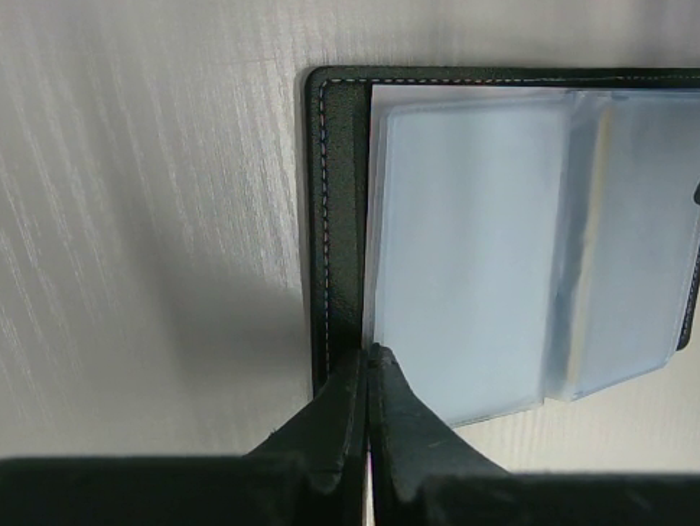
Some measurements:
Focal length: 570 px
Of point column 693, row 87 and point column 425, row 451, the more distant from the viewpoint is point column 693, row 87.
Out of point column 696, row 444 and point column 344, row 322, closest to the camera is point column 344, row 322.
The straight-line distance between point column 358, row 83 and point column 696, row 444 is 24.2 cm.
The estimated depth of point column 358, row 83 from the camera is 13.0 cm.
Along the camera's viewing axis, point column 235, row 275 is 13.2 cm out.
